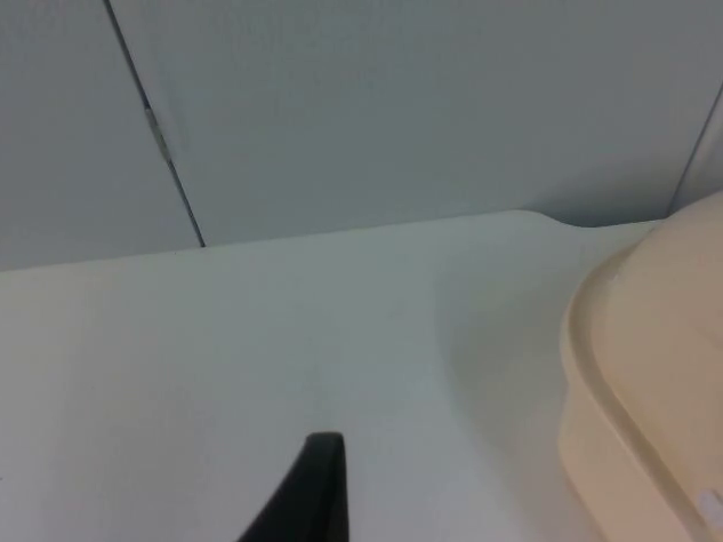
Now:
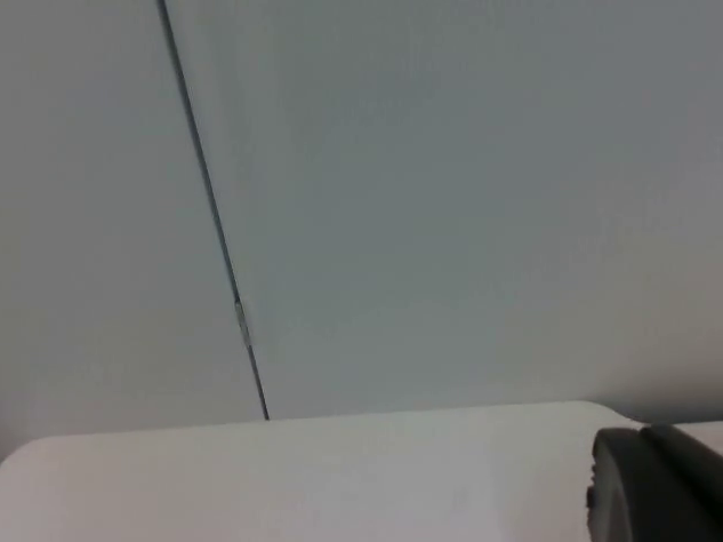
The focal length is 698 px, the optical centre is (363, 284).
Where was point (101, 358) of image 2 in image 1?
[16, 180]
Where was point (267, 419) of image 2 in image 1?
[203, 245]
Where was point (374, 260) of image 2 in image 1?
[284, 48]
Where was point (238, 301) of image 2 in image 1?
[147, 107]
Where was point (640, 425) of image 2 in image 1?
[571, 228]
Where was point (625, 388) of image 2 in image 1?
[560, 192]
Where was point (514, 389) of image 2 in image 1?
[449, 199]
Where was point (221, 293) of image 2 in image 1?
[127, 96]
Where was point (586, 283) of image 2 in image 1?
[510, 68]
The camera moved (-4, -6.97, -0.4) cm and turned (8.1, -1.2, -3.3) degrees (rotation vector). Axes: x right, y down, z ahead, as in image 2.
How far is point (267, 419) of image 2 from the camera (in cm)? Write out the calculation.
In image 1: (203, 245)
Lens distortion: small
Without the rotation = (203, 245) rotated by (-8.1, 1.2, 3.3) degrees = (218, 335)
Shift in y = 335 - 419 = -84 px
Pixels from centre = 335 - 284 = 51 px
Depth = (focal length * move down - pixels from centre * move ahead) / shift = (698 * (-6.97) - 51 * (-0.4)) / (-84) = (-4865.06 - (-20.4)) / (-84) = -4844.66 / (-84) = 57.7 cm
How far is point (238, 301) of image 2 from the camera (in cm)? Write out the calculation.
In image 1: (147, 107)
Lens distortion: small
Without the rotation = (147, 107) rotated by (-8.1, 1.2, 3.3) degrees = (176, 199)
Shift in y = 199 - 301 = -102 px
Pixels from centre = 199 - 284 = -85 px
Depth = (focal length * move down - pixels from centre * move ahead) / shift = (698 * (-6.97) - (-85) * (-0.4)) / (-102) = (-4865.06 - 34) / (-102) = -4899.06 / (-102) = 48.0 cm
